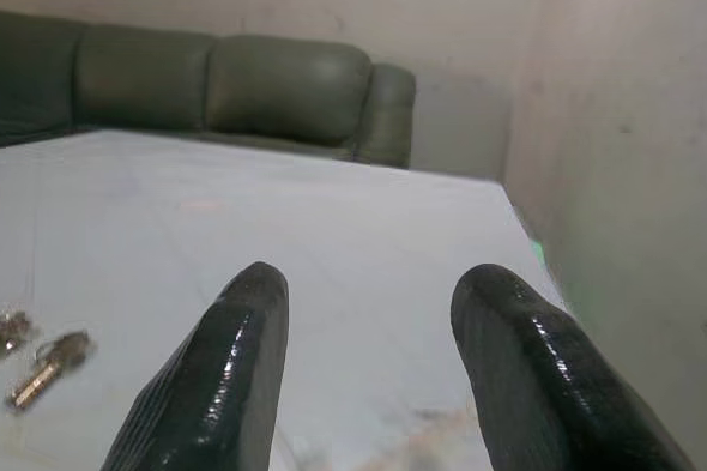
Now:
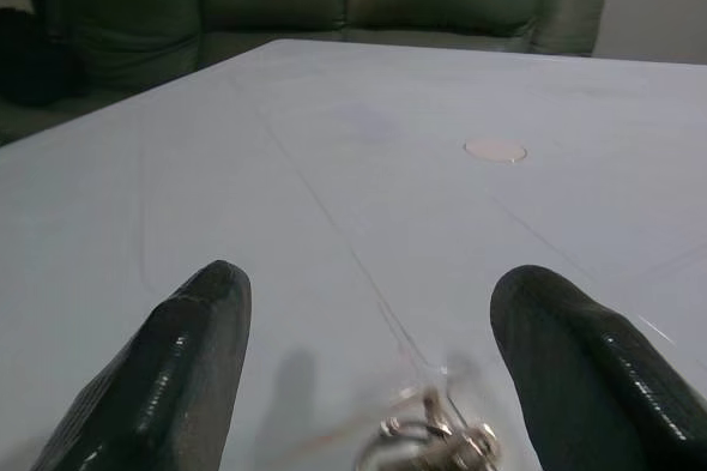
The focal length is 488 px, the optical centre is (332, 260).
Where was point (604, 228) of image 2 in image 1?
[240, 251]
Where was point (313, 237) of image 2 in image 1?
[31, 248]
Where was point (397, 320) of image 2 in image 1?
[52, 287]
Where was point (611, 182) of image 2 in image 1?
[274, 230]
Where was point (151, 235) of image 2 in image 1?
out of view
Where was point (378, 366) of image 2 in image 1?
[19, 304]
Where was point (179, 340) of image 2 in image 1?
on the gripper
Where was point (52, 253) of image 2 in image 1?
out of view
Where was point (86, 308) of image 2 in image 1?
out of view
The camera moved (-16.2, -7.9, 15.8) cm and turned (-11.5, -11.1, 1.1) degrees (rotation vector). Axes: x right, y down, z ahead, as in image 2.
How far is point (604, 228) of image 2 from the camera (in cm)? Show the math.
In image 1: (240, 251)
Lens distortion: small
With the camera's turn undone = (240, 251) rotated by (11.5, 11.1, -1.1) degrees = (334, 153)
Disparity in x = 334 - 604 = -270 px
Pixels from centre = 334 - 332 = 2 px
Depth = (focal length * move right - pixels from centre * move ahead) / disparity = (488 * (-16.2) - 2 * 15.8) / (-270) = (-7905.6 - 31.6) / (-270) = -7937.2 / (-270) = 29.4 cm
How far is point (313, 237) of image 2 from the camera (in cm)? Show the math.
In image 1: (31, 248)
Lens distortion: small
With the camera's turn undone = (31, 248) rotated by (11.5, 11.1, -1.1) degrees = (143, 158)
Disparity in x = 143 - 313 = -170 px
Pixels from centre = 143 - 332 = -189 px
Depth = (focal length * move right - pixels from centre * move ahead) / disparity = (488 * (-16.2) - (-189) * 15.8) / (-170) = (-7905.6 - (-2986.2)) / (-170) = -4919.4 / (-170) = 28.9 cm
